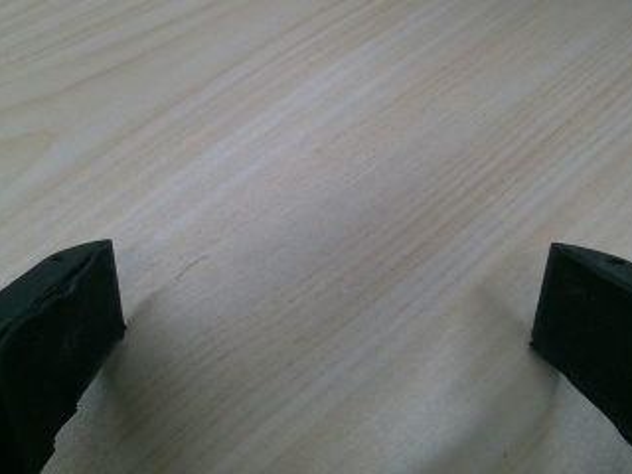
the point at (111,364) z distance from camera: 9.1 cm.
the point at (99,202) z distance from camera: 10.8 cm.
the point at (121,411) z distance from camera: 8.7 cm.
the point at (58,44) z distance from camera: 13.2 cm.
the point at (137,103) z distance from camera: 12.3 cm.
